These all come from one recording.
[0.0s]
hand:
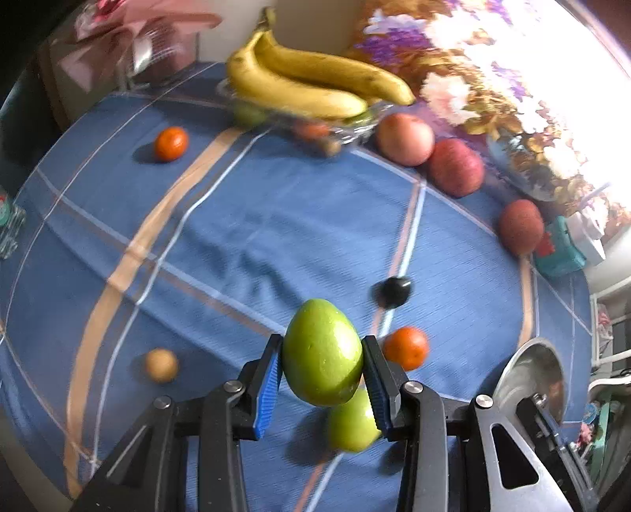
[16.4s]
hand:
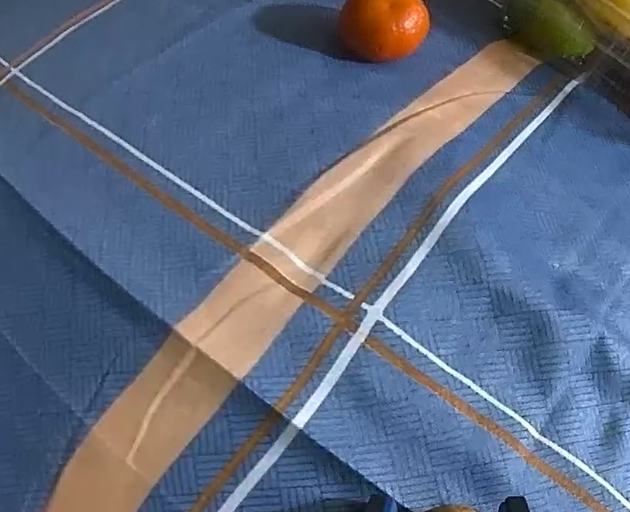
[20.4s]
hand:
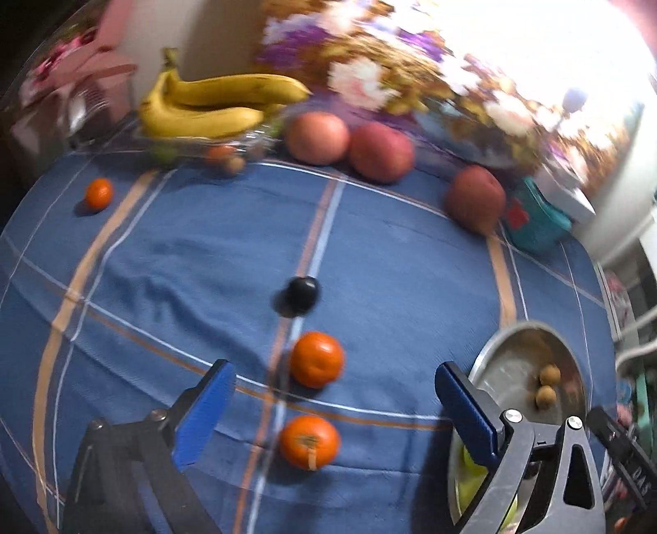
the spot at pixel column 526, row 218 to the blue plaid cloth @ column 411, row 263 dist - 20 cm
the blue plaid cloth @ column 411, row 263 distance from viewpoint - 23 cm
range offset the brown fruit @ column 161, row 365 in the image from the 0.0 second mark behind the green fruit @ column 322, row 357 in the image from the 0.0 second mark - 4 cm
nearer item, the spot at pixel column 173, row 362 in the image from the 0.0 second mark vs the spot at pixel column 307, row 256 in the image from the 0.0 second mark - the spot at pixel column 173, row 362 in the image from the 0.0 second mark
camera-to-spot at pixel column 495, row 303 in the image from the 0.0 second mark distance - 23 cm
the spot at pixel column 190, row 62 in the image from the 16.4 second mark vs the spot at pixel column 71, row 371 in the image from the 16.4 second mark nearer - the spot at pixel column 71, row 371 in the image from the 16.4 second mark
